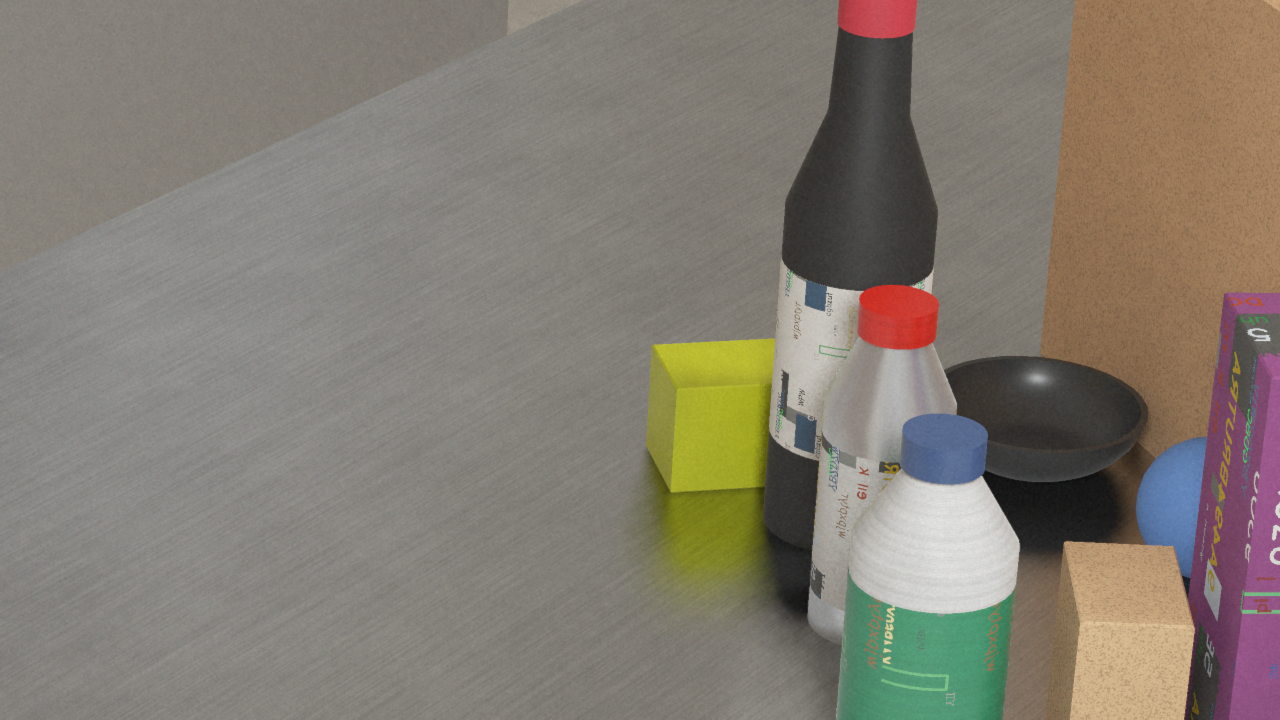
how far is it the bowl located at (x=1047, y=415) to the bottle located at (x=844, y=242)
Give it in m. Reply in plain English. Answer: Around 0.20 m, point to point.
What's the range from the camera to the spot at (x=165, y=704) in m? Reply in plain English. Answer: The depth is 1.60 m.
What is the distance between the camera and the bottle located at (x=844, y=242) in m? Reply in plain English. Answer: Close to 1.68 m.
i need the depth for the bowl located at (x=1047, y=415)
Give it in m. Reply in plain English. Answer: 1.85 m, roughly.
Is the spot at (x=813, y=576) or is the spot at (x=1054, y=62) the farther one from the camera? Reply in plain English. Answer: That would be the spot at (x=1054, y=62).
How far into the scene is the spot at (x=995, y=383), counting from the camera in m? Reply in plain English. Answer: The depth is 1.85 m.
